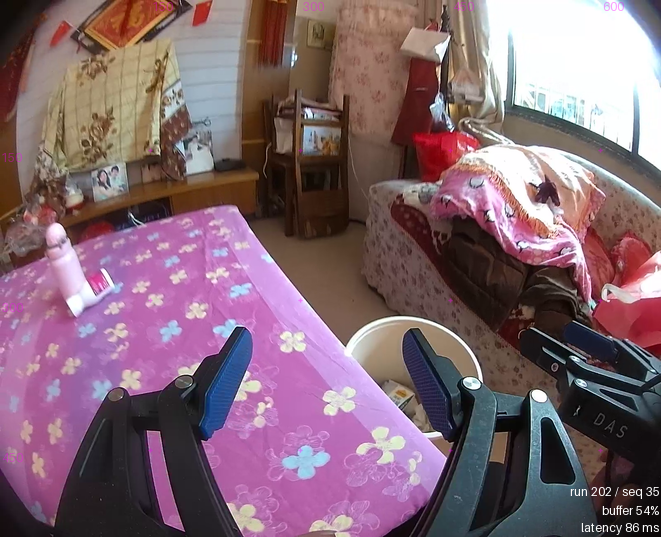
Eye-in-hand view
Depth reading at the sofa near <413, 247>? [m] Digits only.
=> 0.829
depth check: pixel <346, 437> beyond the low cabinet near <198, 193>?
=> No.
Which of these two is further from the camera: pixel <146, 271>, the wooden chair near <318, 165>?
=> wooden chair near <318, 165>
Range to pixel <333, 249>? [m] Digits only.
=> 1.487
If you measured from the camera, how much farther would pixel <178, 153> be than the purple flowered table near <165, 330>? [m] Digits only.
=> 0.901
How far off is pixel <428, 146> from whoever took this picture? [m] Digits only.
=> 0.931
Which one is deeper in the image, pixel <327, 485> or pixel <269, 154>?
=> pixel <269, 154>
